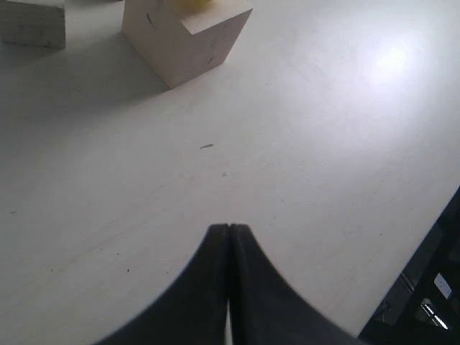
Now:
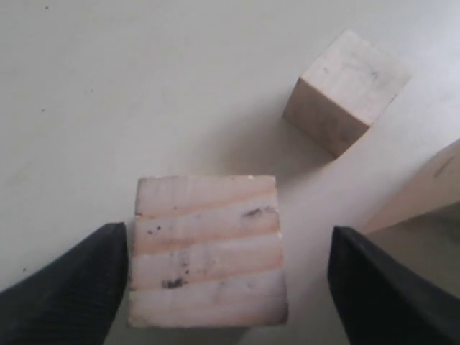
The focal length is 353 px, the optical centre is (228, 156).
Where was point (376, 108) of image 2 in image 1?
out of view
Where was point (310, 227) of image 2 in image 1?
[100, 23]
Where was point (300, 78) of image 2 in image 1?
out of view
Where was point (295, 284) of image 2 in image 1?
[87, 41]
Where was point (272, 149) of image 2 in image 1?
out of view
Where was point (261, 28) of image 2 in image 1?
out of view
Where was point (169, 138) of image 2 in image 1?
out of view
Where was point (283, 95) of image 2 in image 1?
out of view
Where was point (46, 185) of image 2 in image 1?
out of view
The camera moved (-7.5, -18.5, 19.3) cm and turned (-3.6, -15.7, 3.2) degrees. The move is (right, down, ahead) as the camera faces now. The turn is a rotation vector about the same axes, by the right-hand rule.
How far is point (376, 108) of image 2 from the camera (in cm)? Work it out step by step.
In image 1: out of view, so can't triangulate
Depth ~ 15.7 cm
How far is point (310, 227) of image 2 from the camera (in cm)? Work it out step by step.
In image 1: (100, 23)
Lens distortion: small
Corrected for the turn = (100, 23) rotated by (3.6, 15.7, -3.2) degrees = (193, 11)
Parallax in y = 11 - 227 = -216 px
Pixels from centre = 11 - 156 = -145 px
Depth = (focal length * move down - pixels from centre * move ahead) / parallax = (353 * (-18.5) - (-145) * 19.3) / (-216) = (-6530.5 - (-2798.5)) / (-216) = -3732 / (-216) = 17.3 cm
